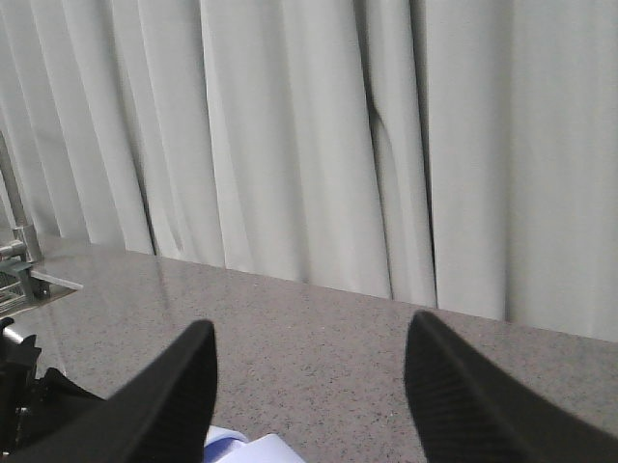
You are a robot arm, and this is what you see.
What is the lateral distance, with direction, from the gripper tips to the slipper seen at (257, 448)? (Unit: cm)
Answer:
3.1cm left
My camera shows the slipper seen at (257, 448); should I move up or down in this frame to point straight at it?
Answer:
down
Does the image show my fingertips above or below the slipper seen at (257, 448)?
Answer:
above
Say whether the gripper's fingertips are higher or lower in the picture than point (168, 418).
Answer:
higher
